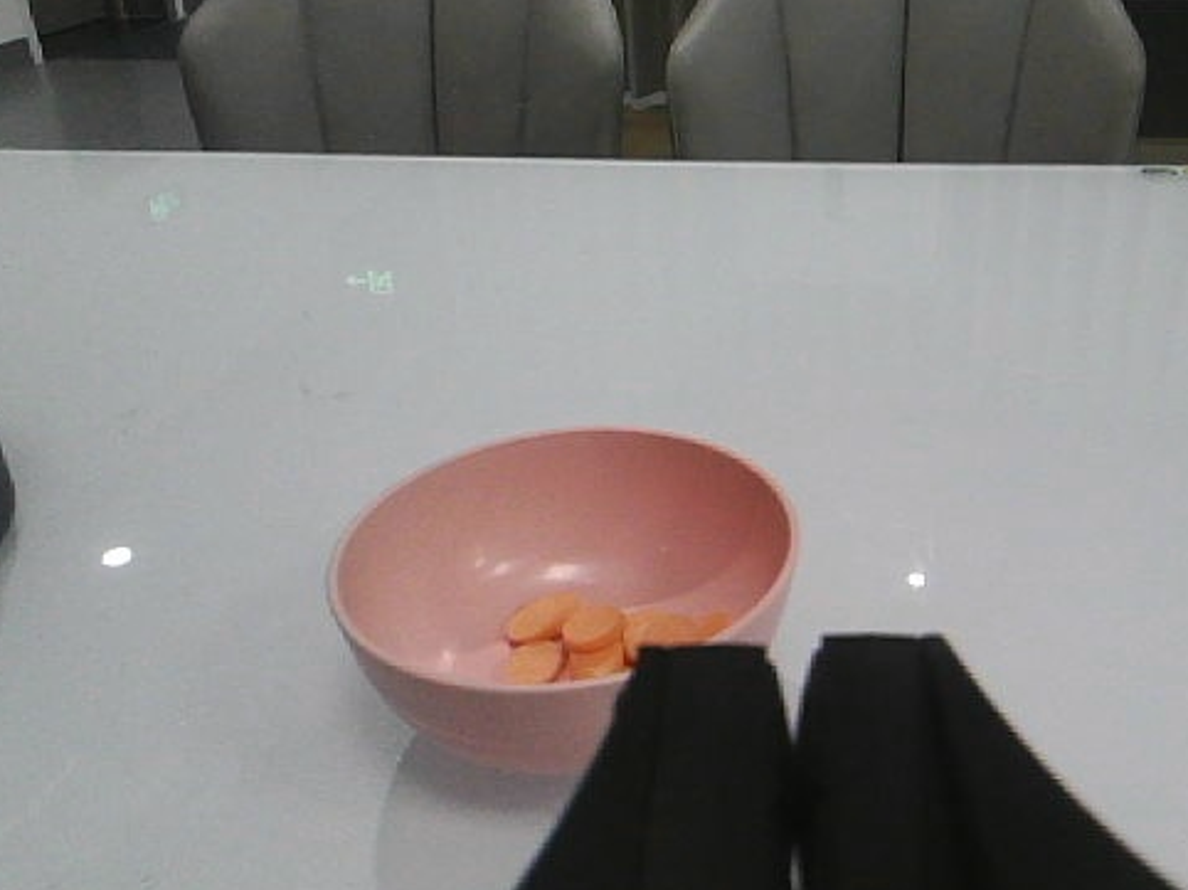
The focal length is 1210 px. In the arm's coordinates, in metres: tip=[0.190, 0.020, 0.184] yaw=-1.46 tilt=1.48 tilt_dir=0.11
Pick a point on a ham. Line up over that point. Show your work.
Ham: at (600, 637)
Going straight down, the gripper lands at: (795, 733)
Error right in the picture ≈ -0.064 m
Error up in the picture ≈ 0.213 m
Picture right, in the arm's axes = (cos(yaw), sin(yaw)) = (cos(-1.46), sin(-1.46)) = (0.111, -0.994)
Picture up, in the arm's axes = (-sin(yaw), cos(yaw)) = (0.994, 0.111)
Move = error right × picture right + error up × picture up = -0.064 × (0.111, -0.994) + 0.213 × (0.994, 0.111) = (0.205, 0.087) m
Goal = tip + move = (0.190, 0.020) + (0.205, 0.087) = (0.395, 0.107) m
Length of the move = √(0.205² + 0.087²) = 0.223 m
Lined up before the move (within 0.02 m)? 0.223 ≥ 0.02, so no
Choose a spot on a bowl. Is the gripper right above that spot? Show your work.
Bowl: at (563, 578)
Going straight down, the gripper lands at: (795, 733)
Error right in the picture ≈ -0.084 m
Error up in the picture ≈ 0.261 m
Picture right, in the arm's axes = (cos(yaw), sin(yaw)) = (cos(-1.46), sin(-1.46)) = (0.111, -0.994)
Picture up, in the arm's axes = (-sin(yaw), cos(yaw)) = (0.994, 0.111)
Move = error right × picture right + error up × picture up = -0.084 × (0.111, -0.994) + 0.261 × (0.994, 0.111) = (0.250, 0.112) m
Goal = tip + move = (0.190, 0.020) + (0.250, 0.112) = (0.440, 0.132) m
Length of the move = √(0.250² + 0.112²) = 0.274 m
Lined up (within 0.02 m)? 0.274 ≥ 0.02, so no
